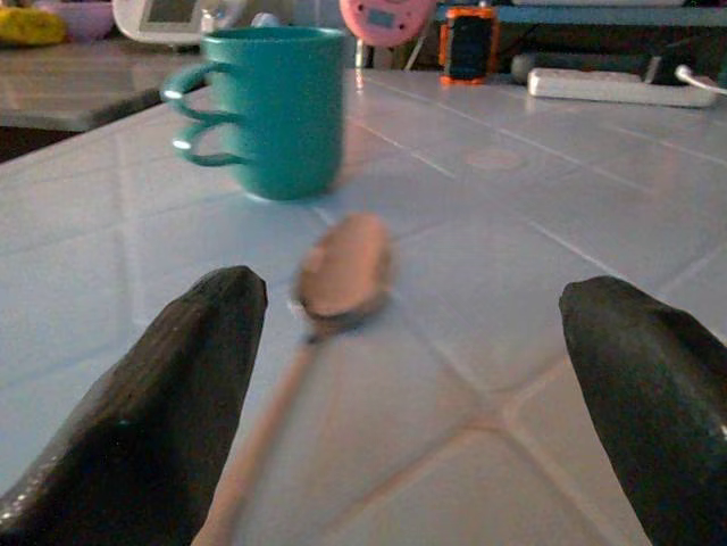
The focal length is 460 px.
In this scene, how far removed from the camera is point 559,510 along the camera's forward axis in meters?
0.119

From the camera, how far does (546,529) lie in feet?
0.375

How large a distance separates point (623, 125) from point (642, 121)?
0.096 feet

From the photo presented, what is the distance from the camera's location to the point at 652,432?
0.069 metres

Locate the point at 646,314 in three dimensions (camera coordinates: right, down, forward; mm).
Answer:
(47, 8, 74)

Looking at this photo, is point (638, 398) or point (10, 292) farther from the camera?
point (10, 292)

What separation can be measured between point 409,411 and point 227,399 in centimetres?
8.1

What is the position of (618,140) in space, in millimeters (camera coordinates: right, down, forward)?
(220, -107, 385)

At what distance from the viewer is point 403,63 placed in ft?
2.213

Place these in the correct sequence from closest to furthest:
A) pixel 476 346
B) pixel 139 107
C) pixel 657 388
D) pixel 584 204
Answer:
pixel 657 388 < pixel 476 346 < pixel 584 204 < pixel 139 107

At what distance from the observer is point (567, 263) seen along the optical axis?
0.727ft

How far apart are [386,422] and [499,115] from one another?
0.388 m

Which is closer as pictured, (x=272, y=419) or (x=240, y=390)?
(x=240, y=390)

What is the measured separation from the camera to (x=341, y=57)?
0.789 feet

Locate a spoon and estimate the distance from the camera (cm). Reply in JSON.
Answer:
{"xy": [329, 284], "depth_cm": 18.6}

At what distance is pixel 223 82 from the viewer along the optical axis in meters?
0.235

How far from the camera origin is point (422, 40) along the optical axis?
634mm

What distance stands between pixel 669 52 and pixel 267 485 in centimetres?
56.5
